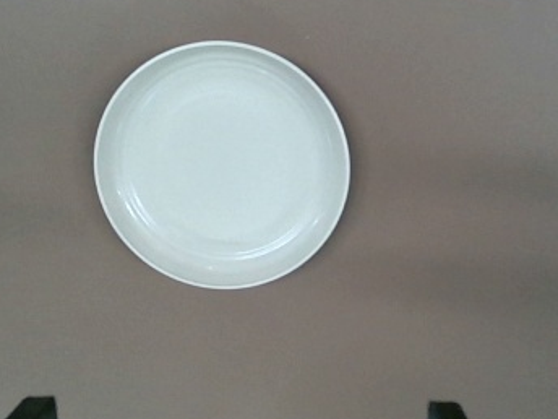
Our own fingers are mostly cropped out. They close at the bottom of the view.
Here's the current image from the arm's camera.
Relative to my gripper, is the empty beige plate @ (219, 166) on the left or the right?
left

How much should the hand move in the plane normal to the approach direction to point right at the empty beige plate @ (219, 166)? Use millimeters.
left 42, up 35

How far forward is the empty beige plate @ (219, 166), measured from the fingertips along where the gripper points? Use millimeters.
349

